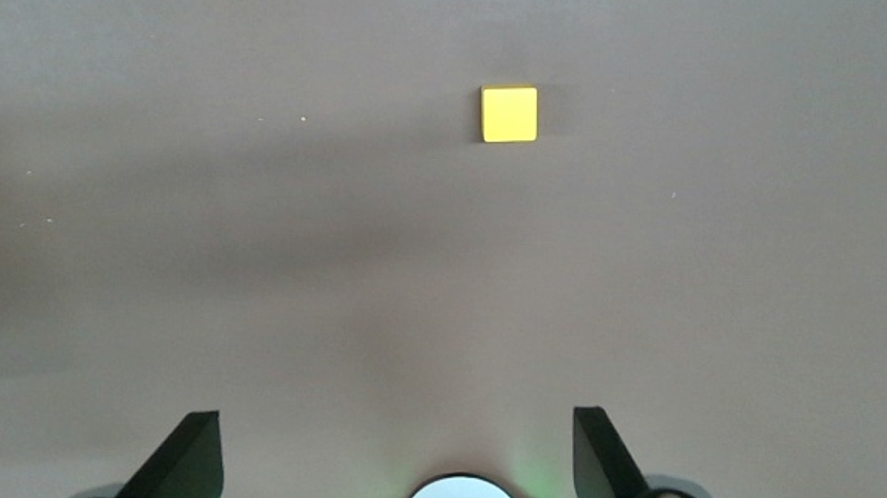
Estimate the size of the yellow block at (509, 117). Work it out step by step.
Physical span ≈ 5.2 cm
Opposite edges: (509, 85), (509, 141)
Span in the image = 141 - 85 = 56 px
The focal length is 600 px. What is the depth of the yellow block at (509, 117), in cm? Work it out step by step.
Depth = focal length * physical span / span in the image = 600 * 5.2 / 56 = 55.7 cm
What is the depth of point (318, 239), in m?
0.649
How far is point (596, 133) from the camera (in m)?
0.603
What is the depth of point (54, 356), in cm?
70.7
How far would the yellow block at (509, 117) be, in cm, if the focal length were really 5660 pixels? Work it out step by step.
Depth = focal length * physical span / span in the image = 5660 * 5.2 / 56 = 525.6 cm
